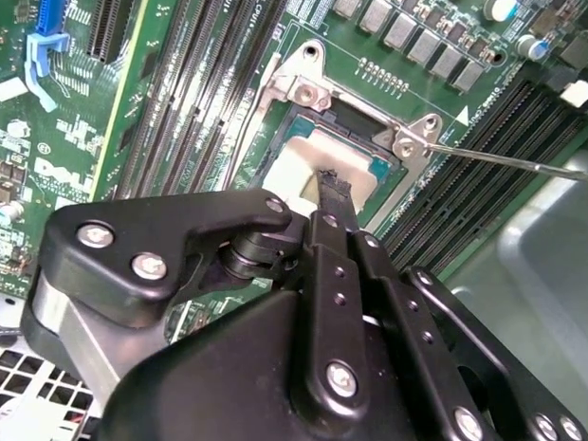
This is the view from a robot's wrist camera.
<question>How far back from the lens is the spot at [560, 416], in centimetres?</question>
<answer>8.7 cm.</answer>
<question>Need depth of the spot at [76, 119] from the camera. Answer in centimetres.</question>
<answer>15.2 cm.</answer>
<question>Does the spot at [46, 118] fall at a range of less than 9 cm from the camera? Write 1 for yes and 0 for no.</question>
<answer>0</answer>
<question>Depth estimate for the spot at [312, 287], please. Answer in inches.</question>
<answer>3.4 in.</answer>
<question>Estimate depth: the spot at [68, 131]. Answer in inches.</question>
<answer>6.1 in.</answer>
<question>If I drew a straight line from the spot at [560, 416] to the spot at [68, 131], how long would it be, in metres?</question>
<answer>0.190 m.</answer>
